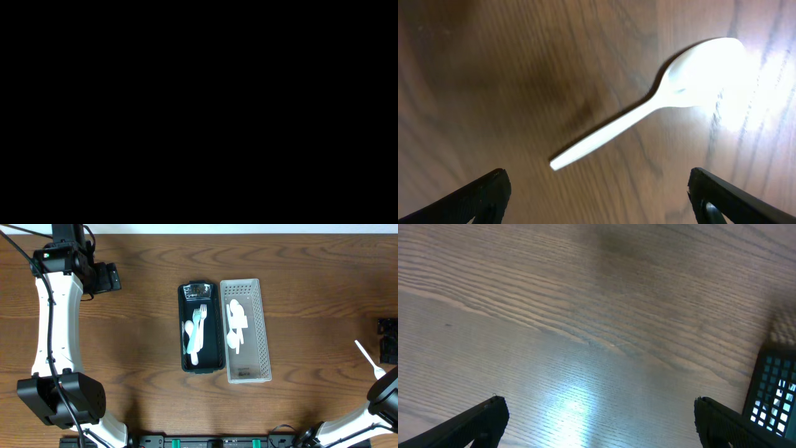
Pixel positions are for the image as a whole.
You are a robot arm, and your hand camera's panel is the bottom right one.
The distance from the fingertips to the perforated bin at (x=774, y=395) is 29.9 centimetres.
